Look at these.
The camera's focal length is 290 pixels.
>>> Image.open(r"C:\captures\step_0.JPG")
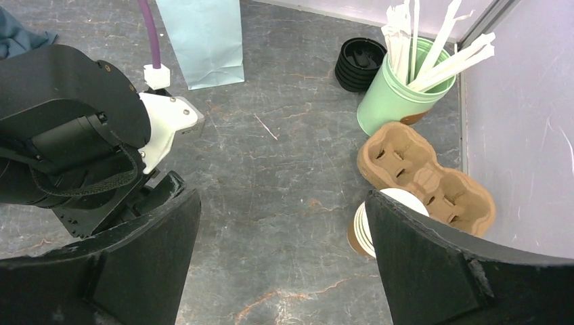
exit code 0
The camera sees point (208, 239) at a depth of 0.471 m.
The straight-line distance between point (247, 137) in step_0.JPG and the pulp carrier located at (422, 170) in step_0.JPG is 0.302 m.
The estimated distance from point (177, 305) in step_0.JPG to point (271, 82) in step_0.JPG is 0.516 m.
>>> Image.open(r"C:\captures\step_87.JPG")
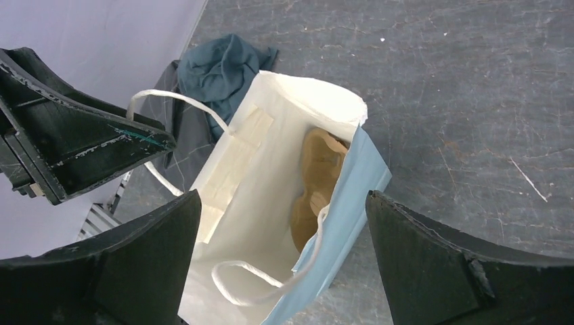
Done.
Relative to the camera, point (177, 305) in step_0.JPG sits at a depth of 0.120 m.
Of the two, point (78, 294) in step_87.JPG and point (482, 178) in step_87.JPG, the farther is point (482, 178) in step_87.JPG.
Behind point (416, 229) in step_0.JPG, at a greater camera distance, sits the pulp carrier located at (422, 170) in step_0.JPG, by 0.359 m.
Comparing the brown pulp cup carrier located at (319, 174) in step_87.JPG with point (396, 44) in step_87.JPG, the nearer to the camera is the brown pulp cup carrier located at (319, 174) in step_87.JPG.
